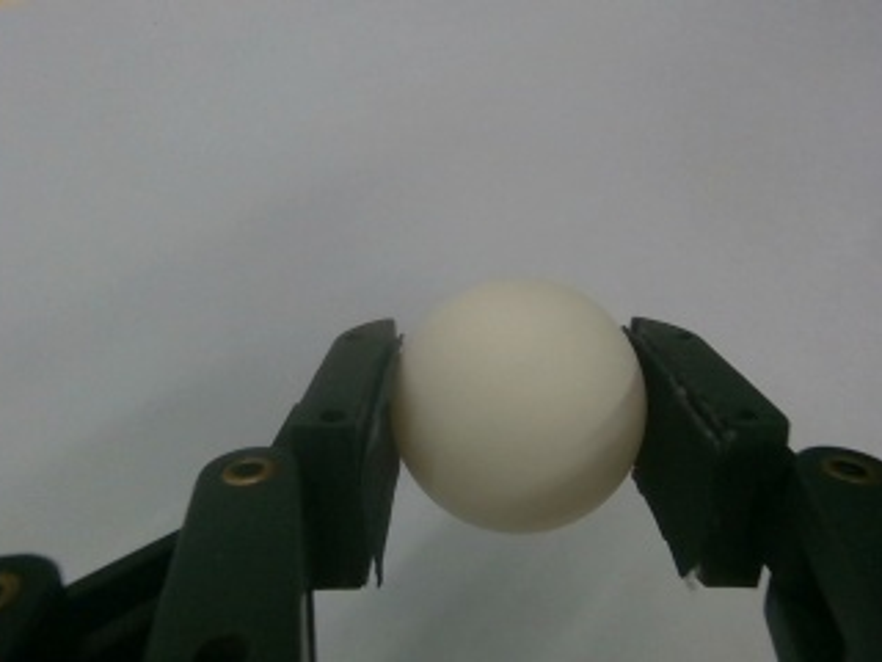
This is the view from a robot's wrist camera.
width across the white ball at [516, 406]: 1.3 inches
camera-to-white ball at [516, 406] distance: 2.8 inches
